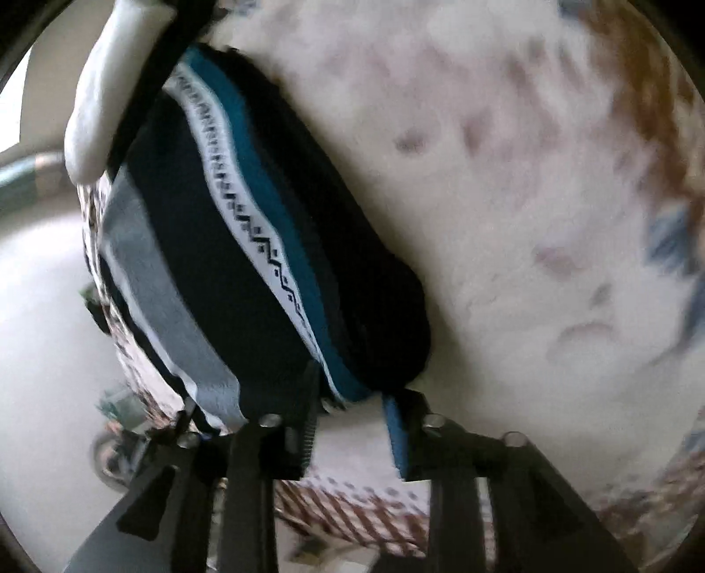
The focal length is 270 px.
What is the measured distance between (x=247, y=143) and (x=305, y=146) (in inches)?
0.89

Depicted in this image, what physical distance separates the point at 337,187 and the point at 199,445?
0.328 ft

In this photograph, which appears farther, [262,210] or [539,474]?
[262,210]

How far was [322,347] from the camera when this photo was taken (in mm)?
100

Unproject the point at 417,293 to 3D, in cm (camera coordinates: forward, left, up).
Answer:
(10.6, -2.7, 0.2)

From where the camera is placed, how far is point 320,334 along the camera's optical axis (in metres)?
0.100

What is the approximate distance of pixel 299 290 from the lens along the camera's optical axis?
9.5cm

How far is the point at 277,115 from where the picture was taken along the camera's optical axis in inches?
3.47

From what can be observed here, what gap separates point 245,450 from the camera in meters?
0.061

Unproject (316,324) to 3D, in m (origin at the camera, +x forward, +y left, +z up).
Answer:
(0.099, 0.012, -0.009)

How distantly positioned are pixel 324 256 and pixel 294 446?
6.3 cm

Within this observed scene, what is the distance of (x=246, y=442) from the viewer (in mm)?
64

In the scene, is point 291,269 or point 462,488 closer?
point 462,488

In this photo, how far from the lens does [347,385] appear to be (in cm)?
10.4

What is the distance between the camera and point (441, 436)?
0.068 metres

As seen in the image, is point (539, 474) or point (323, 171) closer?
point (539, 474)

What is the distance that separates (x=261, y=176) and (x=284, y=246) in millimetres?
28

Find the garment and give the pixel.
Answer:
(264, 247)
